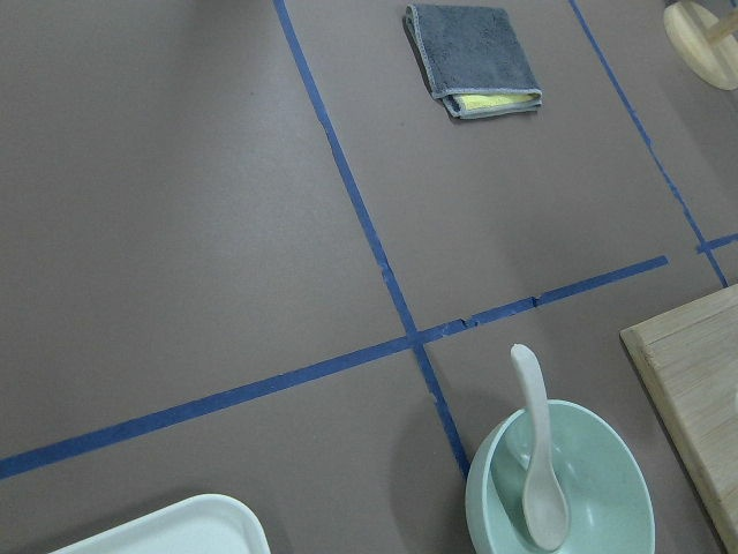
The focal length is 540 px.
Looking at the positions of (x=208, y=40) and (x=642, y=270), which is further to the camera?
(x=642, y=270)

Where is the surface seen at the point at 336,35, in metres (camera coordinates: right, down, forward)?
(-0.031, -0.224, 0.492)

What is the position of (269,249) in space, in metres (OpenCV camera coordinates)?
(-0.072, -0.022, 0.385)

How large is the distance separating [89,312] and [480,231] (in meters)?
0.310

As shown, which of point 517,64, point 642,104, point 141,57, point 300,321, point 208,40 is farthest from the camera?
point 642,104

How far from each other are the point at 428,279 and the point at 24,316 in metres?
0.275

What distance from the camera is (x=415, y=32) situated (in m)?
0.524

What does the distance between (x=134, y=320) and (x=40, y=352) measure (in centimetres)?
5.2

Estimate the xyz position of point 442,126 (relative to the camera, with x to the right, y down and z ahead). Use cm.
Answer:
(6.8, -14.4, 50.1)

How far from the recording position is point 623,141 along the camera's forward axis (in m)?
0.605

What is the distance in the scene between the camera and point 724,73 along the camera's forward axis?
2.440 feet

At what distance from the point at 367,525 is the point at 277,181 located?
250 mm

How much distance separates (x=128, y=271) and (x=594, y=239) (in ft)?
1.369

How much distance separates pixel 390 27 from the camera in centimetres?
52.5

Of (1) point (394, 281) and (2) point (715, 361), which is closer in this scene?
(1) point (394, 281)

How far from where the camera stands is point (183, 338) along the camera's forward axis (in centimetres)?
33.9

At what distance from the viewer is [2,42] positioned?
0.365m

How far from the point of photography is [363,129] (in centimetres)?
46.2

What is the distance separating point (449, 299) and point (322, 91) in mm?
208

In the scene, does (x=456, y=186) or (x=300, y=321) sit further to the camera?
(x=456, y=186)

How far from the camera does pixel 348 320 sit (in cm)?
38.9

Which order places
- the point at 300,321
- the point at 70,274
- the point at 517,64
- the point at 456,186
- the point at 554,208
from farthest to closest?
the point at 517,64 > the point at 554,208 > the point at 456,186 > the point at 300,321 > the point at 70,274

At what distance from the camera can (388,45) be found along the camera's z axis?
20.20 inches
